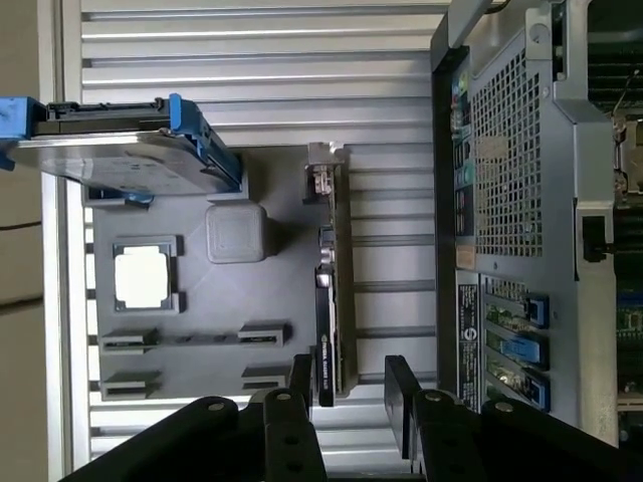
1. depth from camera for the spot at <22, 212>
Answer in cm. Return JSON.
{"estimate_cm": 116.6}
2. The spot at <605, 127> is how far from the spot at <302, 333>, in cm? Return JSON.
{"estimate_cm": 24.8}
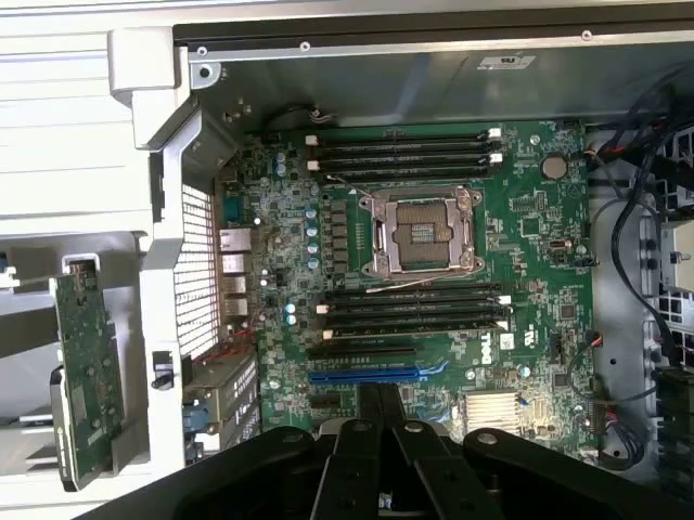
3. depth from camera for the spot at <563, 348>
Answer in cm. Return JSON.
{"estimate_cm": 36.1}
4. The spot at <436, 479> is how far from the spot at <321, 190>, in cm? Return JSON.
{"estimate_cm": 29.2}
